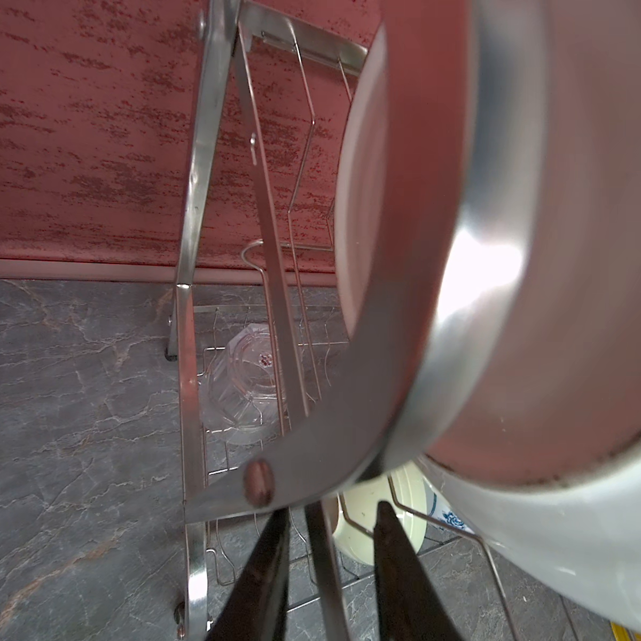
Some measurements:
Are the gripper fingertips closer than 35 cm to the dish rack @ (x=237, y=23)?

Yes.

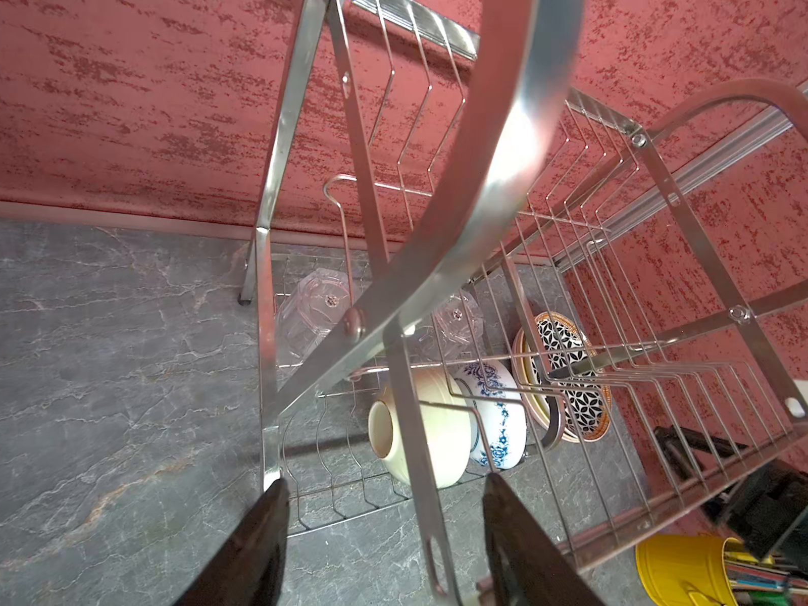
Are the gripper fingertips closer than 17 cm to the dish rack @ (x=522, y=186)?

Yes.

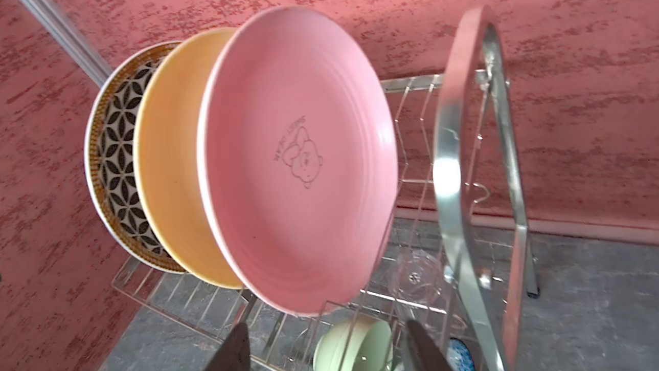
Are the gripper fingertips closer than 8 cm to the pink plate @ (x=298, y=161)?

No.

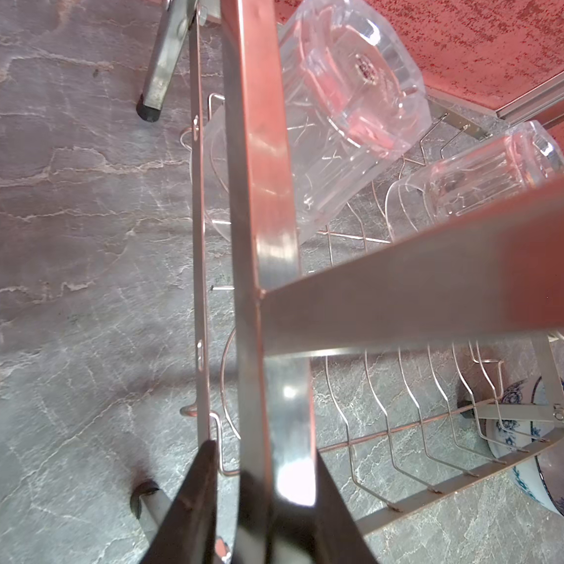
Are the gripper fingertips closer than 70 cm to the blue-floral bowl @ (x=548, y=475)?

Yes.

